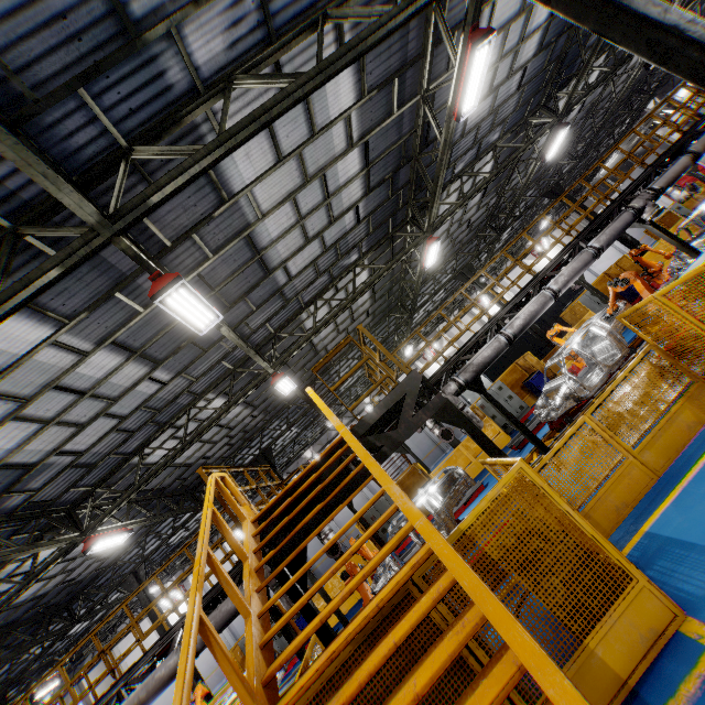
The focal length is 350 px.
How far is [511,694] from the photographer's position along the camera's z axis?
3793 mm

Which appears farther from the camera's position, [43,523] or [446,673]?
[43,523]

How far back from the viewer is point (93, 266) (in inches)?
242

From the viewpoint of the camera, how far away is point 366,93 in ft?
25.0

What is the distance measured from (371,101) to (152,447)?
1176cm

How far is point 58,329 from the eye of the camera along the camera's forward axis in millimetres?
6527

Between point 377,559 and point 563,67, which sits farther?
point 563,67

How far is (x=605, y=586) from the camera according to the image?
13.3 ft

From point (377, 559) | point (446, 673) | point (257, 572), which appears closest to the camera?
point (377, 559)

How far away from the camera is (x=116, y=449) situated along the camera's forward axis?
10.6m

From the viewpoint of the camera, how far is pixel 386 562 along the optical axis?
10586 millimetres

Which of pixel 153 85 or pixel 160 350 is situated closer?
pixel 153 85

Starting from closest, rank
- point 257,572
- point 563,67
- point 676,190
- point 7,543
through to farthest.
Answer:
1. point 257,572
2. point 7,543
3. point 563,67
4. point 676,190

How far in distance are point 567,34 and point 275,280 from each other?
13.2 meters

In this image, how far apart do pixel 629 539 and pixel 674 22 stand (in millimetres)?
7441

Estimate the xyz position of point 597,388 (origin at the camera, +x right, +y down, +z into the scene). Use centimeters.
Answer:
(778, 114, 1120)

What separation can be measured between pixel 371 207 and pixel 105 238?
8.16 meters

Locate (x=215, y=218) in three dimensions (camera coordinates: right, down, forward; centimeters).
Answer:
(-283, -276, 726)

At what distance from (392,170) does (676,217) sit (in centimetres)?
1951

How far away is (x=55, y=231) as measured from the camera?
15.8ft

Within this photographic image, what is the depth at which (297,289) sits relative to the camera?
1157 centimetres

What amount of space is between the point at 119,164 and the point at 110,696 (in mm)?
12015

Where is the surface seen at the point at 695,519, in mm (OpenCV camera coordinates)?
(4673, 2273, 4801)
